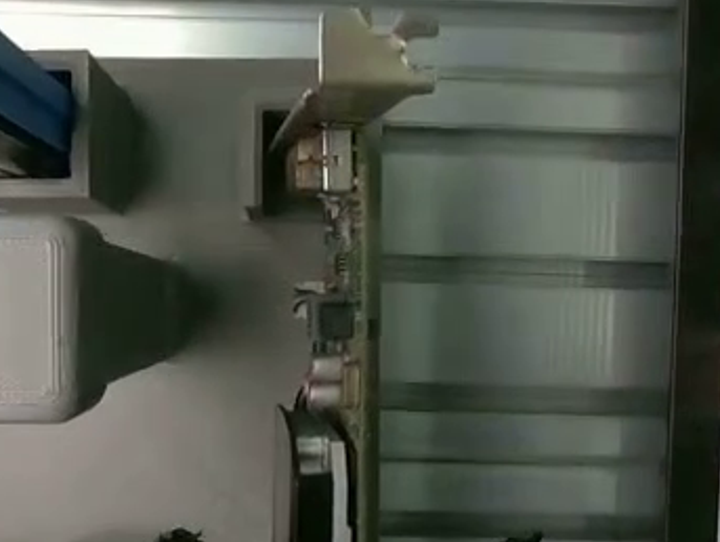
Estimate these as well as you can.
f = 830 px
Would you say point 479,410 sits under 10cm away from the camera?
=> No.
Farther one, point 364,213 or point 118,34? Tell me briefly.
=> The more distant is point 118,34.
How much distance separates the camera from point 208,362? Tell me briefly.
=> Around 24.8cm.
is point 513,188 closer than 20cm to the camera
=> No.
